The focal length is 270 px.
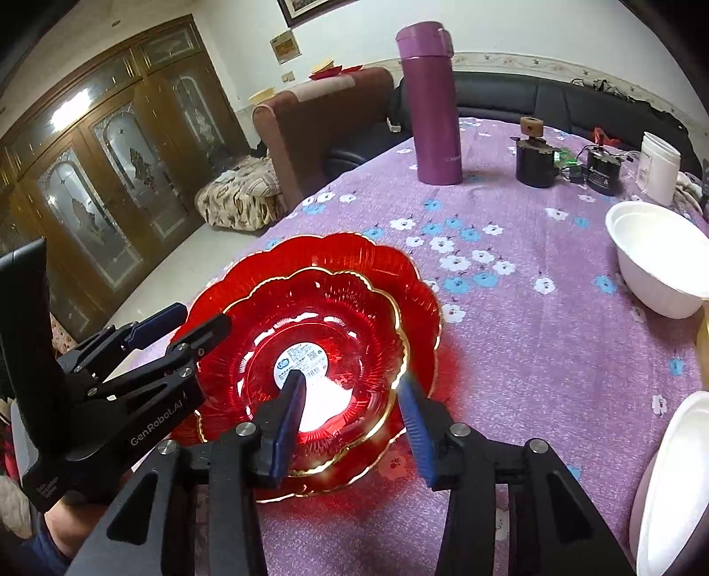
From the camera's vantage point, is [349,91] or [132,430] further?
[349,91]

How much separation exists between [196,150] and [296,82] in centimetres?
138.6

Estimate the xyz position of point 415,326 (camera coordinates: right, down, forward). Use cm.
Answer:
(3.9, 1.3, 15.9)

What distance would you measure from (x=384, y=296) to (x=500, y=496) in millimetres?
150

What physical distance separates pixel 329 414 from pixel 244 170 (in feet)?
8.224

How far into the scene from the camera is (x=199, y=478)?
62 millimetres

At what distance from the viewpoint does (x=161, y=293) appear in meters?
1.997

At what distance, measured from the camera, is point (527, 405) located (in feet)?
0.450

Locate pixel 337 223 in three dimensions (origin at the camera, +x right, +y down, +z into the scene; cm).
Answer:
(-1.4, -9.6, 31.2)

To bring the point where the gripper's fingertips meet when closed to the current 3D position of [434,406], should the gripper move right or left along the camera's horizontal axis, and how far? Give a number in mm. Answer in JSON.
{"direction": "right", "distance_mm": 30}

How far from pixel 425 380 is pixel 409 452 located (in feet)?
0.170

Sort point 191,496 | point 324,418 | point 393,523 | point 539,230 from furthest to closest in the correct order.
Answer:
point 539,230, point 324,418, point 393,523, point 191,496

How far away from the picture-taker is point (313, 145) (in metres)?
1.208

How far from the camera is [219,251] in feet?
6.799

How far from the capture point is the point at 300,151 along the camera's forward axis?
1.179 metres

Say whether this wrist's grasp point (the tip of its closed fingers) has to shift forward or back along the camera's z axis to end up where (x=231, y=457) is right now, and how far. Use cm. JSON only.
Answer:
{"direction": "back", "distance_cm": 6.6}

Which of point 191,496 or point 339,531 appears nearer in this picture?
point 191,496

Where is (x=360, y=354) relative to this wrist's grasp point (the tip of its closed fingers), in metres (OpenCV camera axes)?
(0.006, -0.002, 0.060)

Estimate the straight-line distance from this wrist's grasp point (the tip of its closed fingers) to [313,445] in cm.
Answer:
5.3

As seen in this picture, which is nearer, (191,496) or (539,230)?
(191,496)

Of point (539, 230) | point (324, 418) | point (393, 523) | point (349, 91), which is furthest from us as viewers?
point (349, 91)

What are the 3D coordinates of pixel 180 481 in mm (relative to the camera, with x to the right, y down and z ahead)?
(-49, 51, 55)

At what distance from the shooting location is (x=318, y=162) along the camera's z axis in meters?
1.285

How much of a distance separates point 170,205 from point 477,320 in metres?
3.202

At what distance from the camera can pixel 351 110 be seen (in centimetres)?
125.6

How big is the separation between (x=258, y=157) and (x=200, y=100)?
44.26 inches

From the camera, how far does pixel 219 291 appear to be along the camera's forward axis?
22.7cm
